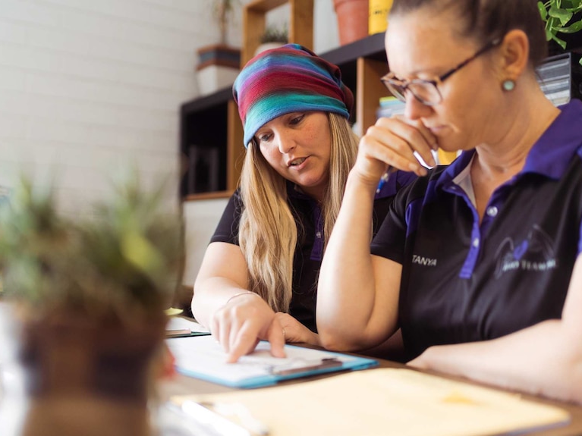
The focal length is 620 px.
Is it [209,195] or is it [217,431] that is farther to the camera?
[209,195]

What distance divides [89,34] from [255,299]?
2.44 m

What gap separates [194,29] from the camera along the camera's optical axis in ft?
11.0

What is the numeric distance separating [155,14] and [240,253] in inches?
81.9

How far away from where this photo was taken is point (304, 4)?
8.78 ft

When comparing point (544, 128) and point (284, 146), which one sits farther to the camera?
point (284, 146)

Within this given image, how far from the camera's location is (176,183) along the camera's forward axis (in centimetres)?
46

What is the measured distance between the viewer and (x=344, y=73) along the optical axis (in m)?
2.54

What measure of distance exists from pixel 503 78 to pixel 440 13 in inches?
5.5

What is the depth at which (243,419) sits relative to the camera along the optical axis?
0.60 meters

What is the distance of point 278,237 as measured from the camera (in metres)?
1.55

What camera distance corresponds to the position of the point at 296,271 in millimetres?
1582

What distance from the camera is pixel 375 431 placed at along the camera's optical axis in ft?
1.85

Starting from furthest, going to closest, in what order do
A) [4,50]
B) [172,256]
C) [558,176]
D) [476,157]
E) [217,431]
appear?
[4,50] > [476,157] > [558,176] > [217,431] > [172,256]

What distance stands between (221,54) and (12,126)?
3.52 ft

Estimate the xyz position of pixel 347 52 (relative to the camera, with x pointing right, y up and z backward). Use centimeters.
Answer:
(21, 62, -234)

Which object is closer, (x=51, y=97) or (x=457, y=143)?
(x=457, y=143)

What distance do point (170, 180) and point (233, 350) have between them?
0.54m

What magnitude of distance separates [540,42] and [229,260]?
90cm

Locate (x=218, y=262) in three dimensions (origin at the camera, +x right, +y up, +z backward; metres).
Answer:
(-0.18, -0.11, -1.58)

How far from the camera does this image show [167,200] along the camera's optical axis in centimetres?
44

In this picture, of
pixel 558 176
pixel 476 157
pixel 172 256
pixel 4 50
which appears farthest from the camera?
pixel 4 50

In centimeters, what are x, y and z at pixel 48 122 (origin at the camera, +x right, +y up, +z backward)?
(-114, 45, -294)
